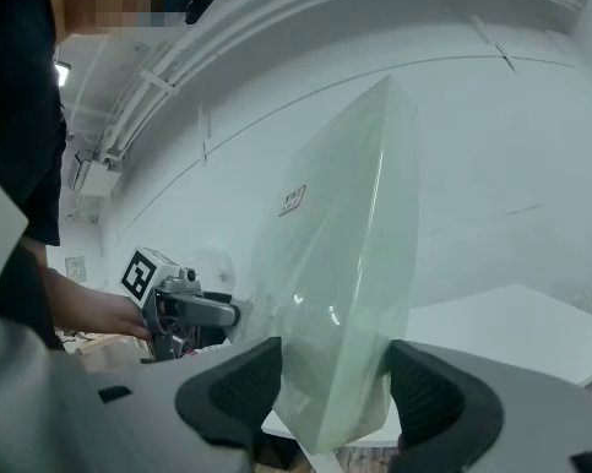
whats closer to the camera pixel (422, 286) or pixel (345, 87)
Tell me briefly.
Comparing how far pixel (422, 286) and pixel (345, 87) are from the camera, the nearer is pixel (422, 286).
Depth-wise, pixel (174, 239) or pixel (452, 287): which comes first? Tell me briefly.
For pixel (174, 239) versus pixel (452, 287), closer to the camera is pixel (452, 287).
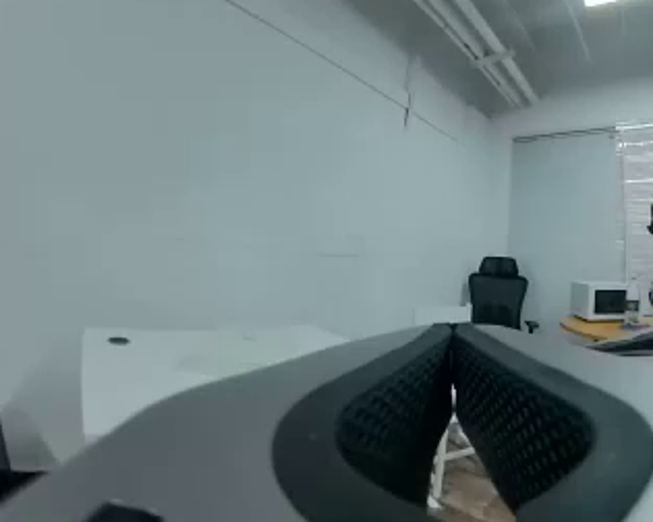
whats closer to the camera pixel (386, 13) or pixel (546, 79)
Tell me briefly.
Comparing how far pixel (386, 13) and pixel (546, 79) are from the camera, the nearer is pixel (386, 13).
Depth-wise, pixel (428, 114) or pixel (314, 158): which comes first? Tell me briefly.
For pixel (428, 114) versus pixel (314, 158), closer to the camera is pixel (314, 158).
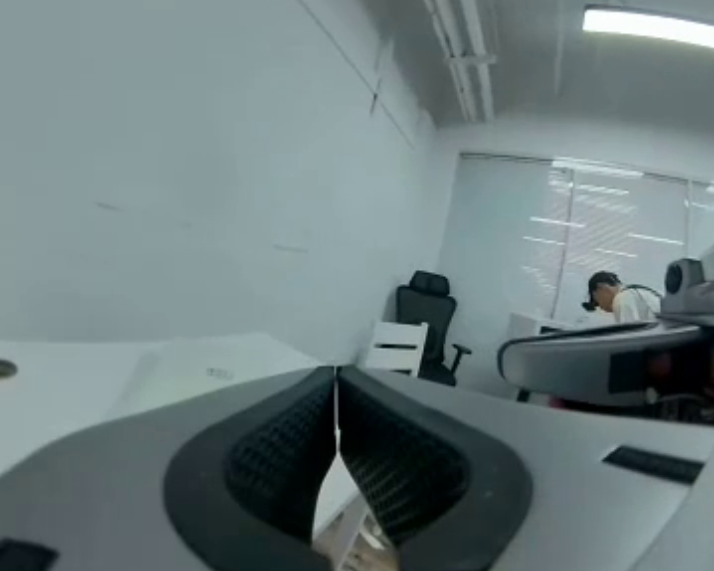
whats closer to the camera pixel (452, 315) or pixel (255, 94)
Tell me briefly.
Comparing how far pixel (452, 315) and pixel (255, 94) are from the camera, the nearer is pixel (255, 94).
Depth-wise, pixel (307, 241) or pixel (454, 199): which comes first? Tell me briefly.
For pixel (307, 241) versus pixel (454, 199), closer to the camera is pixel (307, 241).
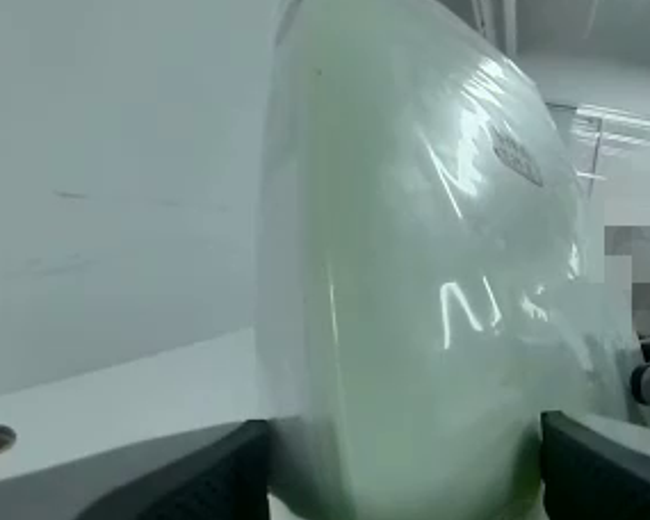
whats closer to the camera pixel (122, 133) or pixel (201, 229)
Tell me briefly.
Comparing how far pixel (122, 133) and pixel (201, 229) are from the camera, the nearer is pixel (122, 133).
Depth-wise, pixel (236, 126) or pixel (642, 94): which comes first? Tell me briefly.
For pixel (236, 126) versus pixel (642, 94), closer to the camera is pixel (236, 126).
